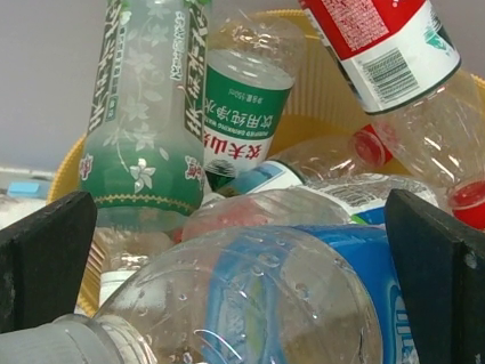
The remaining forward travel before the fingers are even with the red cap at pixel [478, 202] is 8 cm.
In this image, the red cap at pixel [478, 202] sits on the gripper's right.
